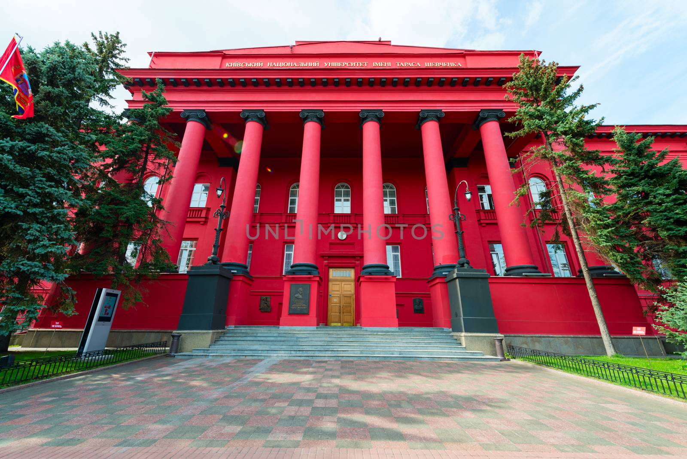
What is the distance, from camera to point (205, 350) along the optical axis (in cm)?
933

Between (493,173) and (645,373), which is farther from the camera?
(493,173)

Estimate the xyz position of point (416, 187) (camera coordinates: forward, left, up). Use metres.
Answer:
(18.81, -5.20, 2.99)

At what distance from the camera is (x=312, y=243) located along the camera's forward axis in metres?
12.3

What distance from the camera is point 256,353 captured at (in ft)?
30.0

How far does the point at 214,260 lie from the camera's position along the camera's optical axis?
10.8 m

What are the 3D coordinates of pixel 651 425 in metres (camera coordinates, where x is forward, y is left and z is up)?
(3.84, -4.49, -2.86)

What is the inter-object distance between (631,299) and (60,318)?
24169 mm

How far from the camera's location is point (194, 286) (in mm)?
10375

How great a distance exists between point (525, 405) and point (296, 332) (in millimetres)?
7886

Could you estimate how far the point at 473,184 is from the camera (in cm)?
1830

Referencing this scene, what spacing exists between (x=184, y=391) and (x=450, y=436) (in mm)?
4880

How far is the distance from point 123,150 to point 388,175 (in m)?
15.0

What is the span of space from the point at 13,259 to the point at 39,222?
111cm

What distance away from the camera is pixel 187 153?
13711 mm

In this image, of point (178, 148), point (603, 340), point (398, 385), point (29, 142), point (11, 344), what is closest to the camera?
point (398, 385)

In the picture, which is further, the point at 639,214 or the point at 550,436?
the point at 639,214

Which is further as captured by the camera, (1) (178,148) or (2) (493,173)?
(1) (178,148)

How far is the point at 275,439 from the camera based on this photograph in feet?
10.7

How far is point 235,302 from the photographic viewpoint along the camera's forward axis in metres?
11.3

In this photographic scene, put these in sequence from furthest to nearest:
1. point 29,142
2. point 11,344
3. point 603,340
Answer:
point 11,344, point 603,340, point 29,142

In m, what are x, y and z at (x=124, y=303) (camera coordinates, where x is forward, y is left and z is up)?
(10.13, 8.43, -2.83)

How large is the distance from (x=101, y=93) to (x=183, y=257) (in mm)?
9421
